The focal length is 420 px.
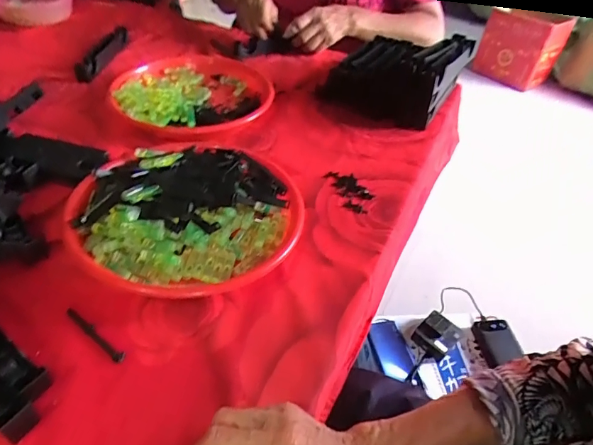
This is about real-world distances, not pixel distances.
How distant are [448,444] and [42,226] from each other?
45.4 centimetres

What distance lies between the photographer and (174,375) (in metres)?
0.357

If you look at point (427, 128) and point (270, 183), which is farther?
point (427, 128)

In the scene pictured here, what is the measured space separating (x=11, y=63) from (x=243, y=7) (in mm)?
436

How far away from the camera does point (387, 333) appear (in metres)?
0.851

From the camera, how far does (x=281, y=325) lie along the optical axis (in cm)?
41.5

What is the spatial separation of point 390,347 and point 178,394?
1.822ft

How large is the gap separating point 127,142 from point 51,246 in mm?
222

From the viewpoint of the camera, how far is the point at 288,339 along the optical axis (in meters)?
0.409

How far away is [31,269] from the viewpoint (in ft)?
1.381

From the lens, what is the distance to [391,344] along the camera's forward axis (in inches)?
32.49

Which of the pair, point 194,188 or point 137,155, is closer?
point 194,188

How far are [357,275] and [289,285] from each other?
74 mm

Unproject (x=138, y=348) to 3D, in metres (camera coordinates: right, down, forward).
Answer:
(-0.141, 0.113, 0.372)

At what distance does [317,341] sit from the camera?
404 millimetres

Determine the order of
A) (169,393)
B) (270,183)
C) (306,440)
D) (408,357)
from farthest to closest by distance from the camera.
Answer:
(408,357)
(270,183)
(169,393)
(306,440)

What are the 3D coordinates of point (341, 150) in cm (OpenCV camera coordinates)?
(6.7, -10.8, 63.2)

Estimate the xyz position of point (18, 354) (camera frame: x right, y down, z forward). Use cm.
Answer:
(-22.9, 10.9, 34.3)

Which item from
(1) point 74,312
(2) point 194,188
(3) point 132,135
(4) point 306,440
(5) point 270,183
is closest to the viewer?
(4) point 306,440

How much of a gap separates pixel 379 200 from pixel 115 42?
1.958 feet

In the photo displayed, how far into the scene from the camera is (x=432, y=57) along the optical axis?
0.762 metres

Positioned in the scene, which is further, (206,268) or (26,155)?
(26,155)

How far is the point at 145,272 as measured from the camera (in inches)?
16.16
